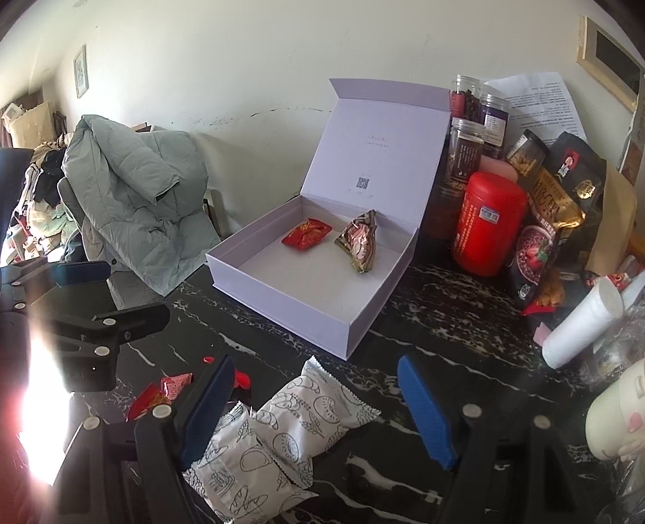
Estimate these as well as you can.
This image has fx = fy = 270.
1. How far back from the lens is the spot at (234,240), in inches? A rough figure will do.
Approximately 15 inches.
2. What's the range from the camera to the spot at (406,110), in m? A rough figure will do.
Depth: 0.41 metres.
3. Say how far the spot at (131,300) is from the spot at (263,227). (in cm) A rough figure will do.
Straight line: 57 centimetres.
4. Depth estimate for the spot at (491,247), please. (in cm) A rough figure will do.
I'd estimate 35 centimetres.
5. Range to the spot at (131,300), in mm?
The depth is 666 millimetres.
